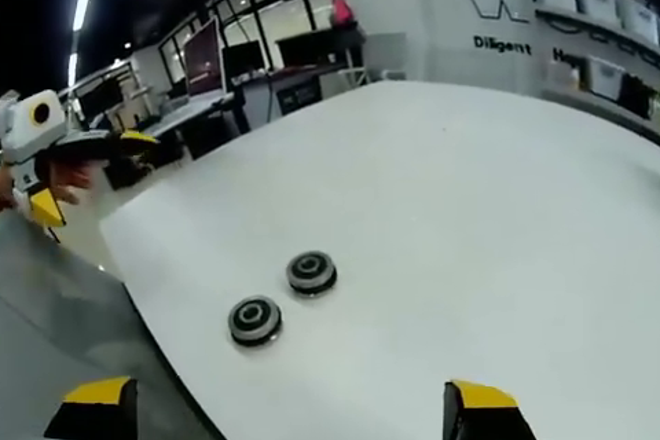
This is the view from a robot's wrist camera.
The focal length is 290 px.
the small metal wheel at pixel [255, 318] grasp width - 42 mm
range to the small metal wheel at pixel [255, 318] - 216 mm
